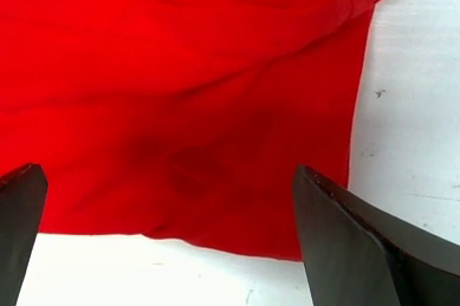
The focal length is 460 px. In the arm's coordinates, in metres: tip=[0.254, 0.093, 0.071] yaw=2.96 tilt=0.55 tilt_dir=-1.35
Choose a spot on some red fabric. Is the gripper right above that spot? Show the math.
Red fabric: pixel (130, 13)
Spot straight below the gripper: (205, 112)
Gap right in the image ≈ -0.033 m
Gap up in the image ≈ 0.042 m
Image right, in the arm's axes = (cos(yaw), sin(yaw)) = (cos(2.96), sin(2.96)) = (-0.984, 0.181)
Image up, in the arm's axes = (-sin(yaw), cos(yaw)) = (-0.181, -0.984)
Move = gap right * image right + gap up * image up = -0.033 * (-0.984, 0.181) + 0.042 * (-0.181, -0.984) = (0.025, -0.047) m
Target = tip + move = (0.254, 0.093) + (0.025, -0.047) = (0.279, 0.046) m
Distance to move = sqrt(0.025^2 + (-0.047)^2) = 0.053 m
Lined up (within 0.02 m)? 0.053 >= 0.02, so no
